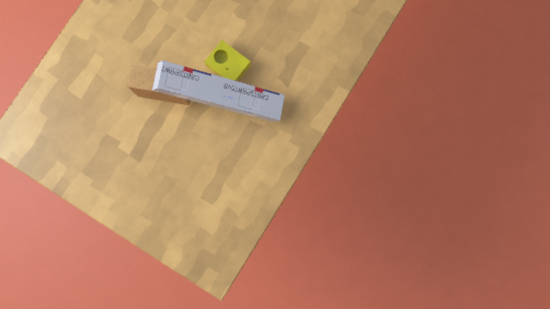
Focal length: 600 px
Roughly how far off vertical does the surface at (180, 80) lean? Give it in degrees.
63
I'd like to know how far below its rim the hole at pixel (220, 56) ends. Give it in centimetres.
1.7
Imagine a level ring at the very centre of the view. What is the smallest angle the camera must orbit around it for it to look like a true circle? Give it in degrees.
7
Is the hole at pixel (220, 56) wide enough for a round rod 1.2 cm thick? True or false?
True.
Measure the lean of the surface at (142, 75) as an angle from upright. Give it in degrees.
90
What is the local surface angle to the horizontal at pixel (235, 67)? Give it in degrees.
1
